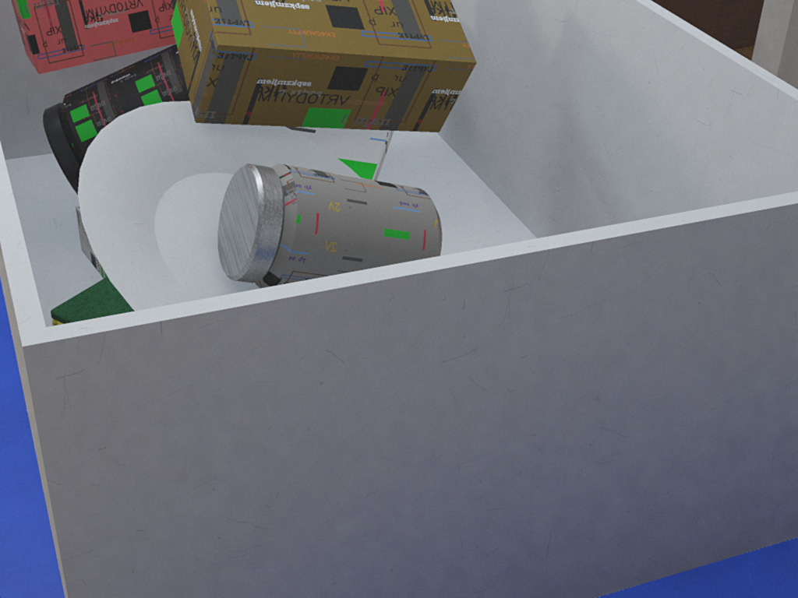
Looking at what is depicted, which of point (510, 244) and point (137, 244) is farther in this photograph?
point (137, 244)

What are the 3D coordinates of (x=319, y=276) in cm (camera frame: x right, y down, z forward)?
(-4.4, -1.2, 63.3)

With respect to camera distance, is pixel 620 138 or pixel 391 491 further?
pixel 620 138

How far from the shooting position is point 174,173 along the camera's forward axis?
0.683 m

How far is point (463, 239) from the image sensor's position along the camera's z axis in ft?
2.910

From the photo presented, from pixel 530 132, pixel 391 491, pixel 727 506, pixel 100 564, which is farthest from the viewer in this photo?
pixel 530 132

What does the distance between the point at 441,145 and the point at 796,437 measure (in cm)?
50.9

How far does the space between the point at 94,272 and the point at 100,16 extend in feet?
0.590

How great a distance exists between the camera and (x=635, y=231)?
470 millimetres

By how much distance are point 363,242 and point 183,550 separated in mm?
223

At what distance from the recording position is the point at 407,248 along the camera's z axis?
0.647 m

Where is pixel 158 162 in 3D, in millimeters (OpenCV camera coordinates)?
(-141, -80, 676)

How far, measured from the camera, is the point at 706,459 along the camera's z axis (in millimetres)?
567

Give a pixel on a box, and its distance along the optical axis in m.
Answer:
(323, 62), 0.694 m

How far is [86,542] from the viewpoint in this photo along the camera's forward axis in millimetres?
447

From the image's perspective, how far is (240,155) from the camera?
2.369 feet

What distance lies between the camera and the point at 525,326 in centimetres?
47.4

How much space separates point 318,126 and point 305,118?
1.3 cm
